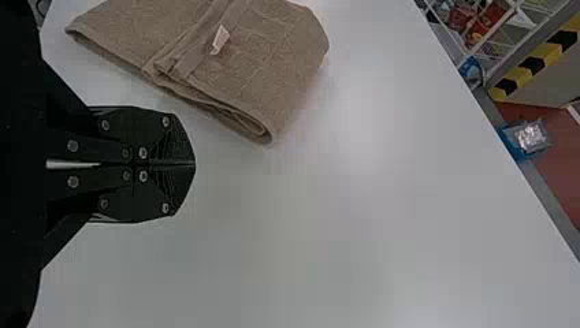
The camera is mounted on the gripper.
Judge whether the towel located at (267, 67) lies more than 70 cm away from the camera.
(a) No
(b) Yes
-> a
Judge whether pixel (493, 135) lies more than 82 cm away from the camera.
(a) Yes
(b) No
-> b
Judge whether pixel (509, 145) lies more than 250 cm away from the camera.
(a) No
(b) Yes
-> a
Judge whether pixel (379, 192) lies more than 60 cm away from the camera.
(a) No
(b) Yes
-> a
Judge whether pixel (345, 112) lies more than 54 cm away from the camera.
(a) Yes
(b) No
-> b
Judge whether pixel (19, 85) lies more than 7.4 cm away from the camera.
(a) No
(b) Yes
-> b
